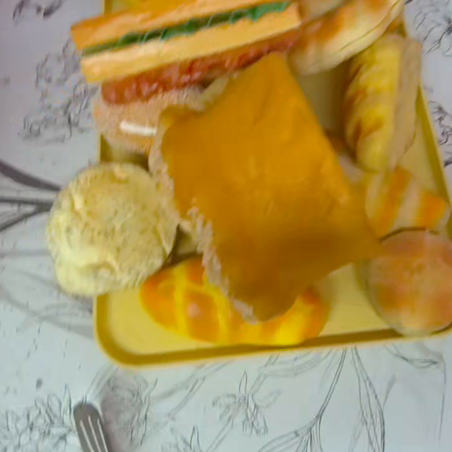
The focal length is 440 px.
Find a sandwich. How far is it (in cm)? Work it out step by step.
Pixel: (165, 45)
Edges: (81, 69), (298, 9)
Apparent size = sqrt((298 - 81)^2 + (69 - 9)^2) = 225 px
Real size ≈ 11.5 cm
Depth = focal length * real size / apparent size = 440 * 11.5 / 225 = 22.5 cm
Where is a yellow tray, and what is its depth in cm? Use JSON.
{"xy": [135, 341], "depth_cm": 31.2}
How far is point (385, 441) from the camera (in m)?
0.286
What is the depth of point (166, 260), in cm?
30.3
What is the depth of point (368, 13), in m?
0.279
